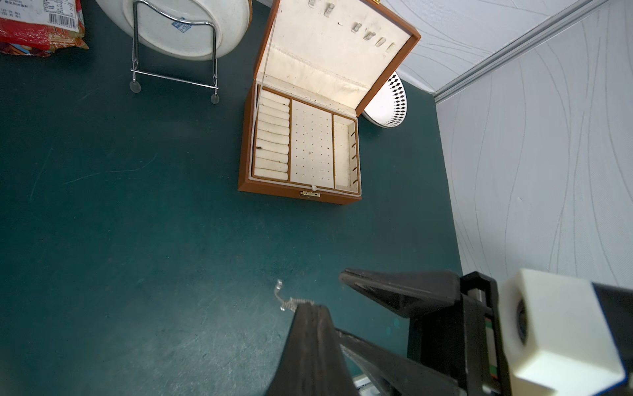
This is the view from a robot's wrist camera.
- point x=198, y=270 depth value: 33.0 cm
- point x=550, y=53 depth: 56.9 cm
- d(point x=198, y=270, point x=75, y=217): 15.9 cm
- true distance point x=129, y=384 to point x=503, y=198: 85.3 cm
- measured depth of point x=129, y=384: 27.2 cm
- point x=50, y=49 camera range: 27.3 cm
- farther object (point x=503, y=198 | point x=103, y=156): point x=503, y=198
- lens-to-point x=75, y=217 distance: 27.4 cm
